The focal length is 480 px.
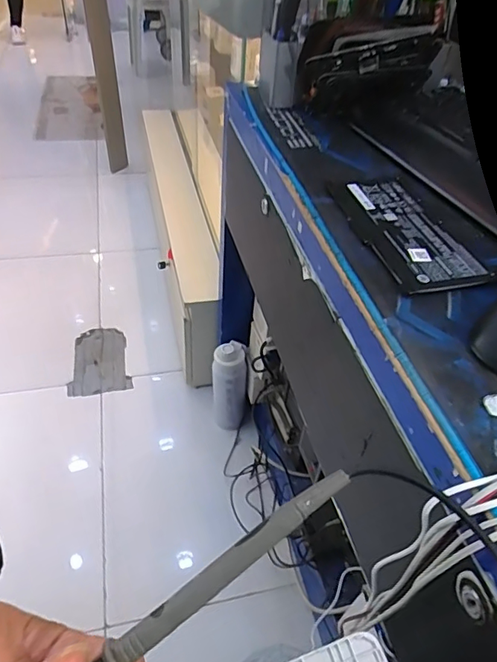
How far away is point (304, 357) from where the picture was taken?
99.5cm

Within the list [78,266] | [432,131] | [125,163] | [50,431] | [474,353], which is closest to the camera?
[474,353]

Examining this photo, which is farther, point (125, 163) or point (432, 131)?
point (125, 163)

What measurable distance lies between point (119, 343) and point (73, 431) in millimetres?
277

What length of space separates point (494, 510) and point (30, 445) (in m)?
1.25

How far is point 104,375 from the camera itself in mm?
1359

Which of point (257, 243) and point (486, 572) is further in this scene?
point (257, 243)

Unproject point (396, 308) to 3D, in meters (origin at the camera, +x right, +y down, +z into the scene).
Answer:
(0.119, -0.018, 0.388)

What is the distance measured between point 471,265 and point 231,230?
587mm

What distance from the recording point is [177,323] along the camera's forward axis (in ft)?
3.88

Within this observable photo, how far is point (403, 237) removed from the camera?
45.2 centimetres

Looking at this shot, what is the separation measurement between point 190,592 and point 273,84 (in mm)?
680

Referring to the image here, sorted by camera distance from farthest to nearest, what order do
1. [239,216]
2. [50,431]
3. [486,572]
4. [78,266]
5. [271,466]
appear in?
[78,266]
[50,431]
[271,466]
[239,216]
[486,572]

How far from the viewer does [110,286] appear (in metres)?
1.83

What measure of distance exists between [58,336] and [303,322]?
53.10 inches

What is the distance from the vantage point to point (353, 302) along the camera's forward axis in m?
0.40

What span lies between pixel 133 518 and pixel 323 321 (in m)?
0.63

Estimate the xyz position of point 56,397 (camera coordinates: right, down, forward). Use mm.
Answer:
(-515, 178, 1294)

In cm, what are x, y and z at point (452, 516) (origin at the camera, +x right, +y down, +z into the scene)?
(11.9, 10.9, 28.2)

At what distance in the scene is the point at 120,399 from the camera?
1.30m

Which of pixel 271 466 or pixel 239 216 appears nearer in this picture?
pixel 239 216

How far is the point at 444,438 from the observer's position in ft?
0.99

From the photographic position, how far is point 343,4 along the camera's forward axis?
2.118 feet
